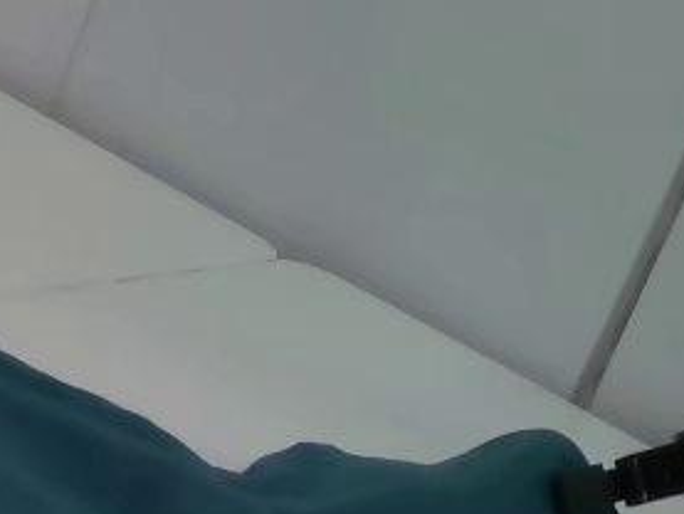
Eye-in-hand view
Can you tell me whether the spot at pixel (460,354) or the spot at pixel (75,122) is closer to the camera? The spot at pixel (460,354).
Could you estimate how far the spot at pixel (509,268) is from the camera? Roughly is fine. 844 millimeters.
Let me check the distance from the spot at pixel (248,223) to the spot at pixel (250,359). Roughly is fine. 232 millimeters.
depth from camera for the spot at pixel (213,352)
Roughly is fine. 675 millimeters.
camera to the spot at pixel (248,223) distance pls
Roughly is fine. 905 millimeters.
how far is it the spot at pixel (75,122) to the spot at pixel (324,218)
Roughly is fine. 179 millimeters.
The spot at pixel (250,359) or the spot at pixel (324,218), which one's closer? The spot at pixel (250,359).
